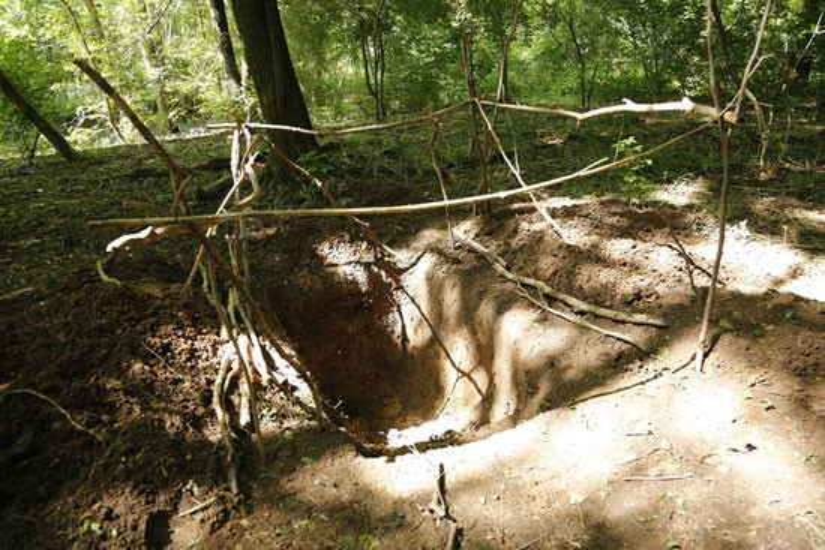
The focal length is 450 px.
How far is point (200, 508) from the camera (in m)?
2.174
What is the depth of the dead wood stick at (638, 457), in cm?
224.2
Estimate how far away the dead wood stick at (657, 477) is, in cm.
212.4
